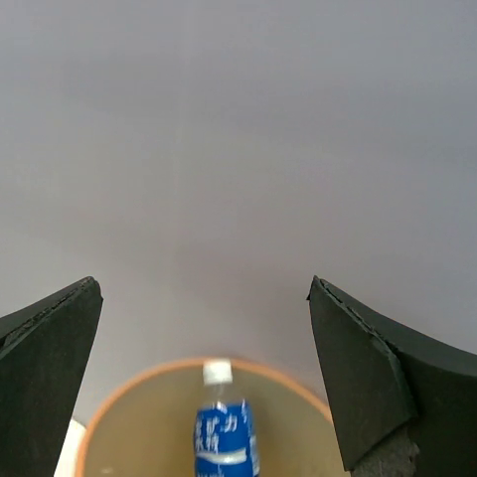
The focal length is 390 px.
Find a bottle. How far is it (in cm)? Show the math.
Position in the image: (226, 452)
Endpoints: (197, 418), (251, 418)
Apparent size = 251 - 197 = 54 px
True size ~ 5.4 cm
Depth = focal length * true size / apparent size = 390 * 5.4 / 54 = 39.0 cm
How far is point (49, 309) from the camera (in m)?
0.11
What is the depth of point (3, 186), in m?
0.58
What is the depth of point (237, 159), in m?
0.39
